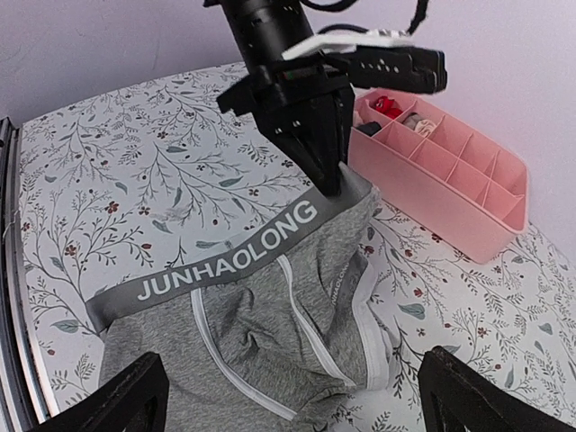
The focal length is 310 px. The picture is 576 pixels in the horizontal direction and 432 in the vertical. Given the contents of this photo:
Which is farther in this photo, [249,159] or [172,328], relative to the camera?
[249,159]

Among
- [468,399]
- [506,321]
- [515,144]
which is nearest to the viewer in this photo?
[468,399]

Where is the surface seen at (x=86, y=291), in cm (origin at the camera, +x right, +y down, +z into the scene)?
(-20.9, 8.0, 26.1)

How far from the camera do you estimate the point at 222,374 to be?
233 mm

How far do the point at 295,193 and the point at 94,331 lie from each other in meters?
0.290

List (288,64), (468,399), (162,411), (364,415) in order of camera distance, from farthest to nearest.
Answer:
(364,415) > (288,64) > (162,411) > (468,399)

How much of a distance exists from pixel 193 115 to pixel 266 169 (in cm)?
19.0

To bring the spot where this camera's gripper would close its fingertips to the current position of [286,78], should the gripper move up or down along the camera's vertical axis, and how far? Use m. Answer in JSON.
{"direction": "up", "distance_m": 0.131}

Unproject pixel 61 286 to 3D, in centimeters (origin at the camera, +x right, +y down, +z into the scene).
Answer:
(-24.2, 7.7, 25.7)

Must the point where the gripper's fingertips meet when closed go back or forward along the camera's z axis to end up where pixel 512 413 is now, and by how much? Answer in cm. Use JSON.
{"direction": "back", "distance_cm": 4.6}

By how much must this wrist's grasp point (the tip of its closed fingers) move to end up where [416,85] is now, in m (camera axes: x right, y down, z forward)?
(0.062, -0.116, 0.042)

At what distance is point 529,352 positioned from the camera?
27.5 cm

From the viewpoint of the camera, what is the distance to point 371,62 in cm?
14.2

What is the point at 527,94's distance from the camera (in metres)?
0.378

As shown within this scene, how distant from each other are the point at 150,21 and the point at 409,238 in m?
0.674

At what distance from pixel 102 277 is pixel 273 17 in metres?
0.288

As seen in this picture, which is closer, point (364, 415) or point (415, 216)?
point (364, 415)

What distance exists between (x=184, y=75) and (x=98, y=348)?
59.1 cm

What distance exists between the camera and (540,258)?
1.275 ft

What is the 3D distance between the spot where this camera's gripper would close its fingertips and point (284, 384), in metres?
0.171

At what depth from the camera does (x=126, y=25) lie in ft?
1.680

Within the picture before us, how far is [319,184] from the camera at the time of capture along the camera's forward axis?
229 millimetres

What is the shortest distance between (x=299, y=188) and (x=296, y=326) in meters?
0.211

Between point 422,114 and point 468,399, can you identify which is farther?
point 422,114

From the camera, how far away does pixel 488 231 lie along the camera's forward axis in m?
0.321

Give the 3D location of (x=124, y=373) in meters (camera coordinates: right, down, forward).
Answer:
(-0.049, 0.048, 0.074)

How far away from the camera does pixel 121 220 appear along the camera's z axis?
329 mm
